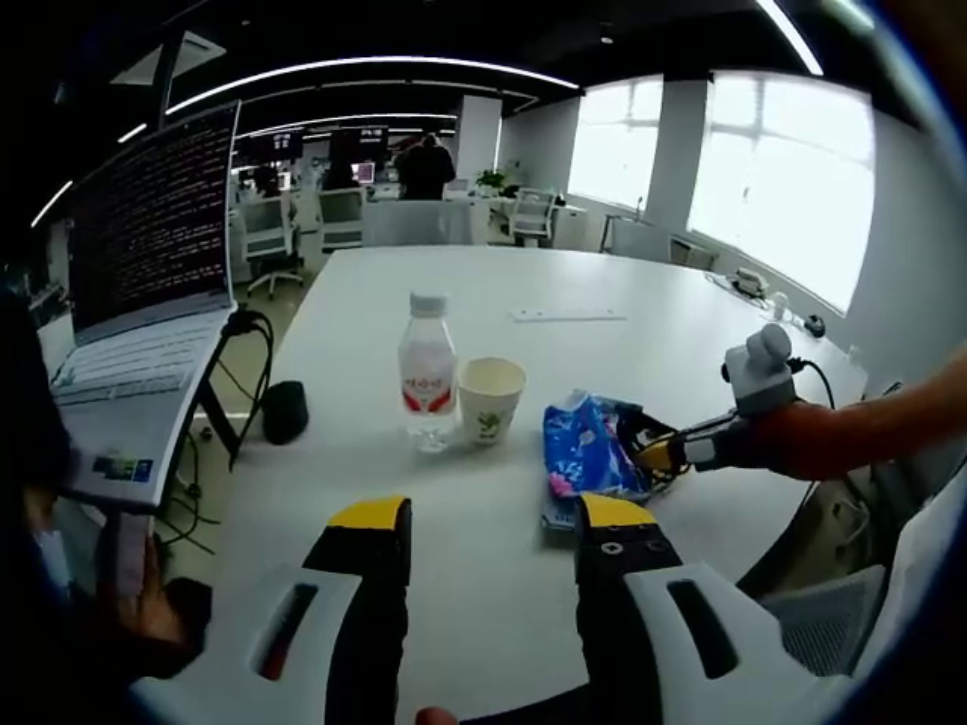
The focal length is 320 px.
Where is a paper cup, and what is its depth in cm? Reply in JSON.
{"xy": [491, 381], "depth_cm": 35.3}
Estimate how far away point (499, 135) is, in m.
5.659
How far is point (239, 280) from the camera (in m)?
2.487
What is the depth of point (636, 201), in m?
3.106
